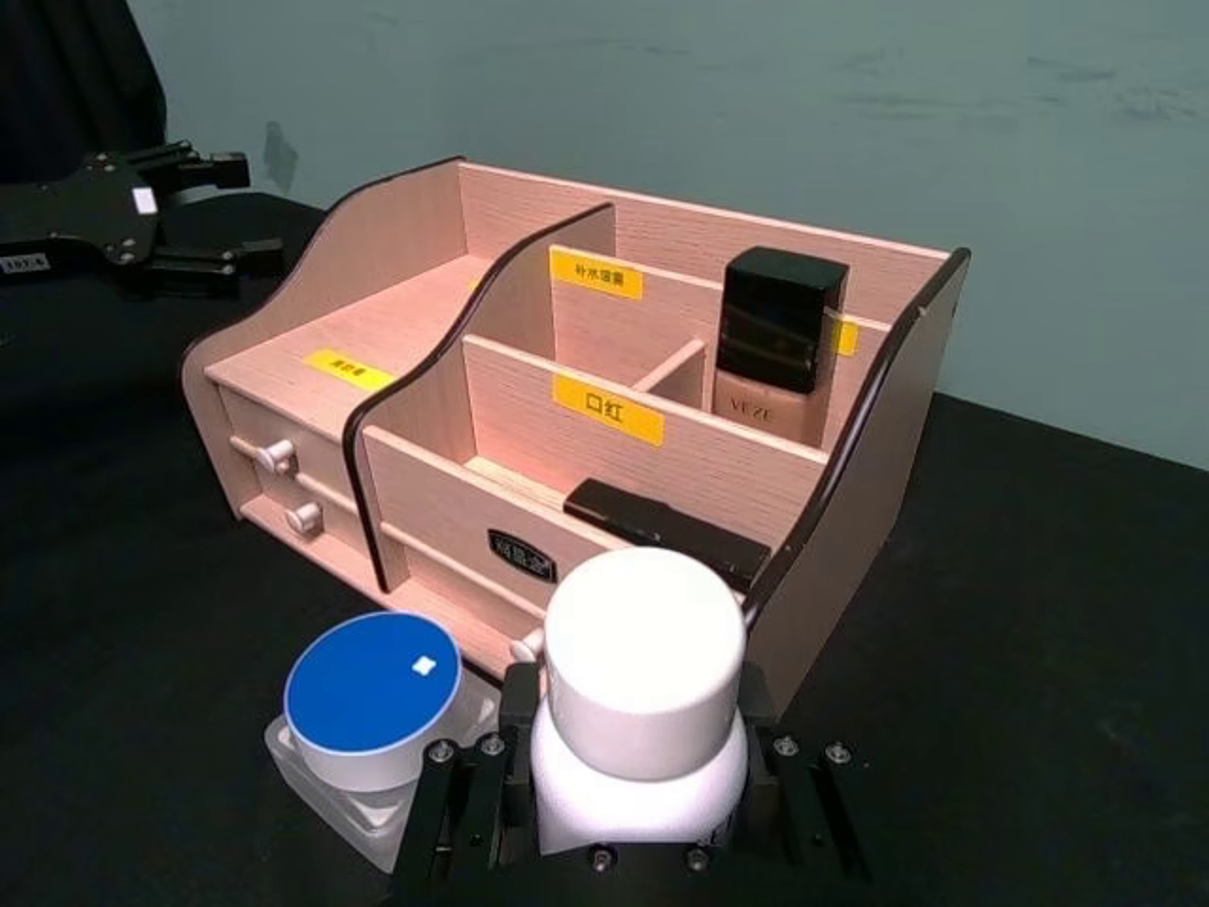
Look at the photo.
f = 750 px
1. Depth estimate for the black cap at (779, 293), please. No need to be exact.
25 cm.
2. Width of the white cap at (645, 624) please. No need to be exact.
3 cm.
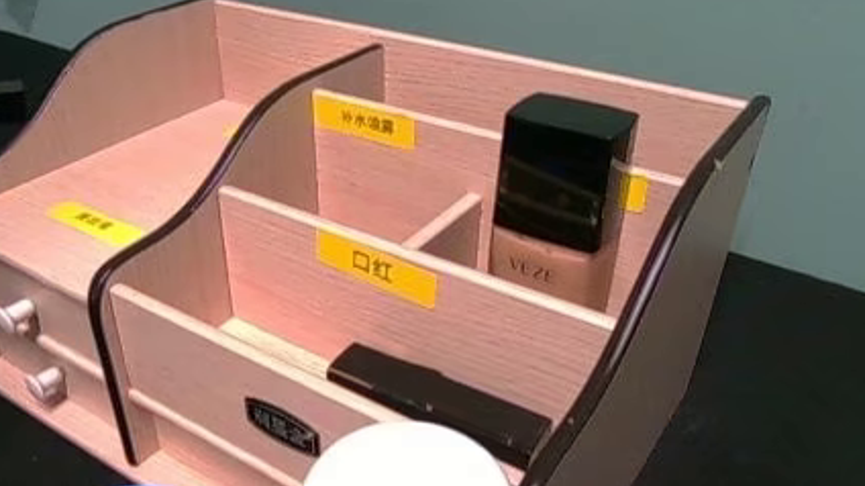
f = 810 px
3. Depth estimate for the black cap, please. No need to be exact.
25 cm.
